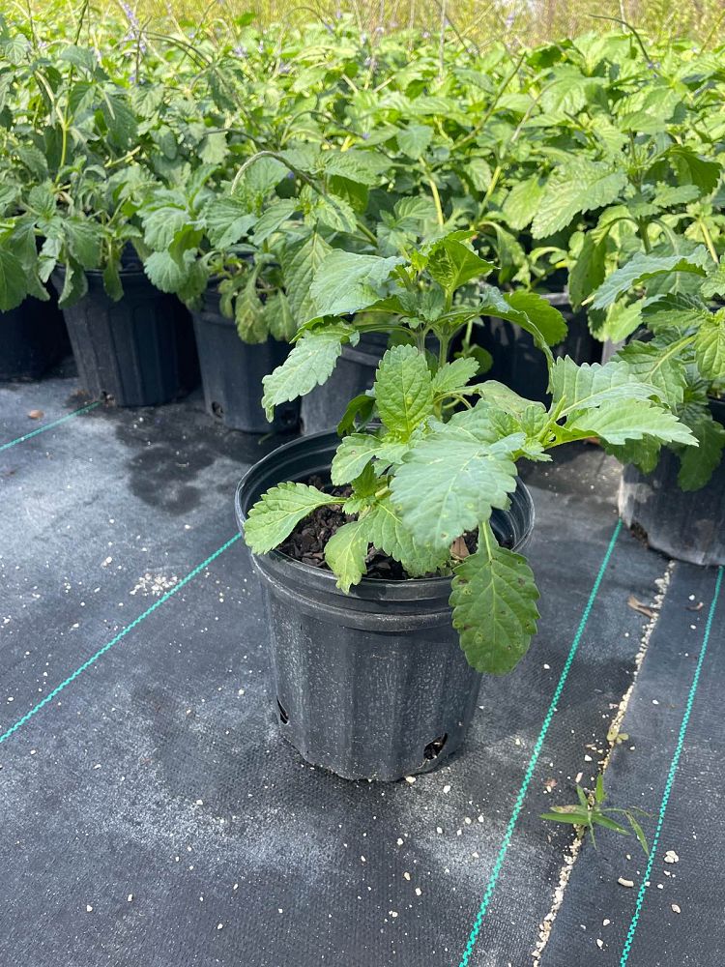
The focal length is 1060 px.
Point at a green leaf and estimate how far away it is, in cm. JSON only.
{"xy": [495, 606], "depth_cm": 53.0}
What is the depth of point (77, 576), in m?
0.848
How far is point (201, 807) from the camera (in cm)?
65.1
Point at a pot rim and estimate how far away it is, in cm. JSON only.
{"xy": [367, 582], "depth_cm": 57.0}
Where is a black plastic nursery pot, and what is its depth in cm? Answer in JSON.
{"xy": [363, 645], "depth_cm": 60.5}
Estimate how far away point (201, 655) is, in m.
0.772
